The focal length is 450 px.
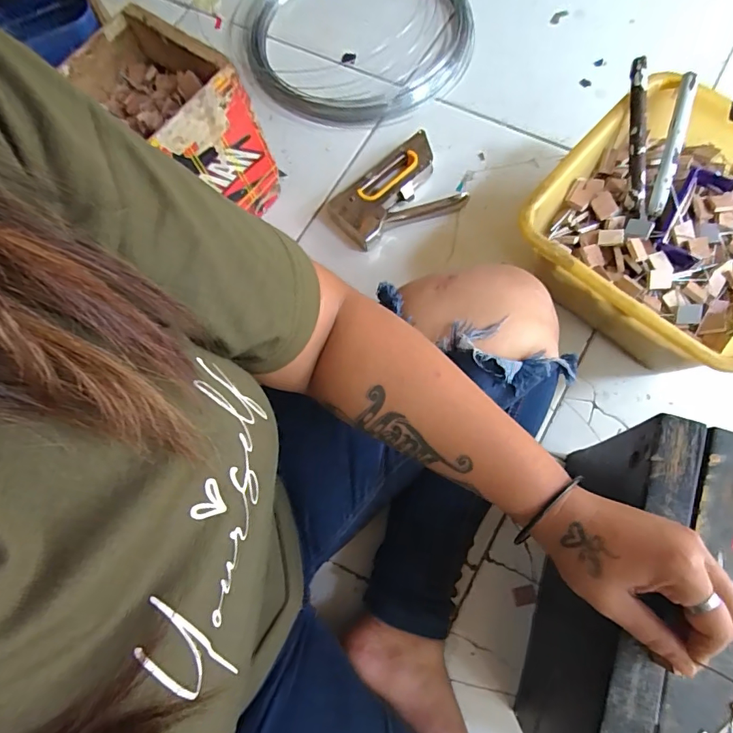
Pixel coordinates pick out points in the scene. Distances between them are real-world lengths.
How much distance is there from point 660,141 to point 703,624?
1.794 ft

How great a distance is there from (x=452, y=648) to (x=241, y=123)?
0.627 m

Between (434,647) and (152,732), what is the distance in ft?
1.067

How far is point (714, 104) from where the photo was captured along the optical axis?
495 mm

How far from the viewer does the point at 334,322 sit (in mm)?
294

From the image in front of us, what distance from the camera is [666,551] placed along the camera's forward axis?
218 mm

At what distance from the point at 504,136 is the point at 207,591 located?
2.268 ft

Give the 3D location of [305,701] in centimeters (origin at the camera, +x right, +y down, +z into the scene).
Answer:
(-4.6, 26.3, 32.5)

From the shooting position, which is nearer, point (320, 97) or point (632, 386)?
point (632, 386)

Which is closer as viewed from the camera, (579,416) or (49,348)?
(49,348)

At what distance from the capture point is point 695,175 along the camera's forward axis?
19.20 inches

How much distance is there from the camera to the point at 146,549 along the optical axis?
171mm

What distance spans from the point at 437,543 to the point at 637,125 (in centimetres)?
48.7

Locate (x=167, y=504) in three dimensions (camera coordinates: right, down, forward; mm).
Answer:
(-76, 56, 177)

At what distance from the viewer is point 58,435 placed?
0.162m

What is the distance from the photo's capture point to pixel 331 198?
0.639 meters

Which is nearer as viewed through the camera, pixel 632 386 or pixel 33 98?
pixel 33 98

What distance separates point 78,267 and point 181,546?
0.112m

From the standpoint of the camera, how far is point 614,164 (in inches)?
20.84

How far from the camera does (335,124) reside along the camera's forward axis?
2.306 feet

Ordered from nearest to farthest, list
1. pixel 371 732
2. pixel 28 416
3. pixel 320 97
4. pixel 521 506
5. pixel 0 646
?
pixel 0 646
pixel 28 416
pixel 521 506
pixel 371 732
pixel 320 97

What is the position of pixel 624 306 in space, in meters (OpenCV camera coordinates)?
(0.258, -0.055, 0.433)

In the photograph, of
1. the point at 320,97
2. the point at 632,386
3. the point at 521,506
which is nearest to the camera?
the point at 521,506
